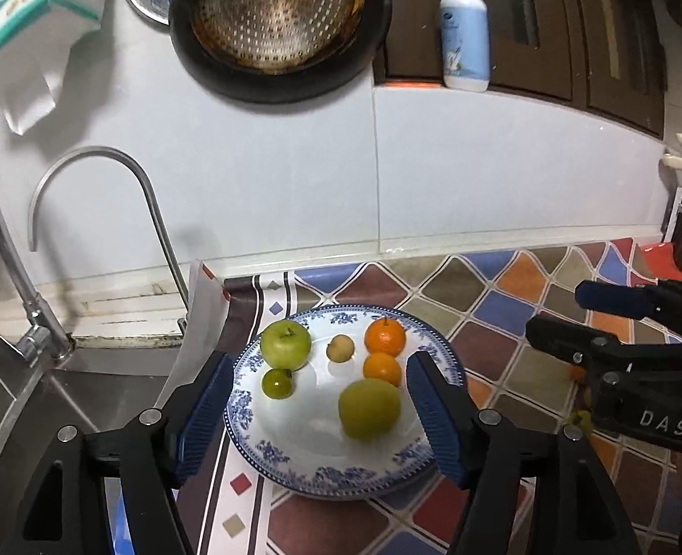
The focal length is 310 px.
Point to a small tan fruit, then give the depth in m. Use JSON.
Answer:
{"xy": [340, 347], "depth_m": 0.291}

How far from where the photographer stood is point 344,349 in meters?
0.291

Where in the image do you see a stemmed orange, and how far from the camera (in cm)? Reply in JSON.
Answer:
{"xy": [384, 337], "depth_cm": 28.8}

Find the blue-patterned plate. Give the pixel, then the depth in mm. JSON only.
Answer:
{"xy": [324, 481], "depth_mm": 188}

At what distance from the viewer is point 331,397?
10.42 inches

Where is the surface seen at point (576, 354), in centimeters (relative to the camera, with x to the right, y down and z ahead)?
(10.2, 3.3, 10.3)

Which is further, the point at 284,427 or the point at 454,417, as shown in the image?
the point at 284,427

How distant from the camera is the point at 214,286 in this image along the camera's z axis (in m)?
0.343

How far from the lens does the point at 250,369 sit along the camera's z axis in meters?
0.286

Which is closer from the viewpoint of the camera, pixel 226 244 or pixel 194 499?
pixel 194 499

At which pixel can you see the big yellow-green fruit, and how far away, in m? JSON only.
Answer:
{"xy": [368, 408], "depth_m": 0.210}

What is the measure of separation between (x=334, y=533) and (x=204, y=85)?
41.7 centimetres

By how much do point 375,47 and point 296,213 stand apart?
0.211 m

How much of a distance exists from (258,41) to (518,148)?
33.1cm

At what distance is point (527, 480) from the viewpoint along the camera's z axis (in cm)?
17.3

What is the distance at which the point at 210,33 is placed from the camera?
20.4cm

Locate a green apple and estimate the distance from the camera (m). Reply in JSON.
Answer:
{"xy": [285, 344], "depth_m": 0.269}

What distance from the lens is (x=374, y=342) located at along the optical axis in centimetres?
28.9

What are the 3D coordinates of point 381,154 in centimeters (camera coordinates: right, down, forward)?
(4.7, -13.8, 33.1)

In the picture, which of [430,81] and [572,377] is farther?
[430,81]

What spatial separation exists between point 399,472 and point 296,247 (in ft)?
0.918

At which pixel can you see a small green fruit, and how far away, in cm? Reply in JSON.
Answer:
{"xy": [277, 383], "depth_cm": 25.4}

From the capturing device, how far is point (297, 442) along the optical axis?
0.734ft
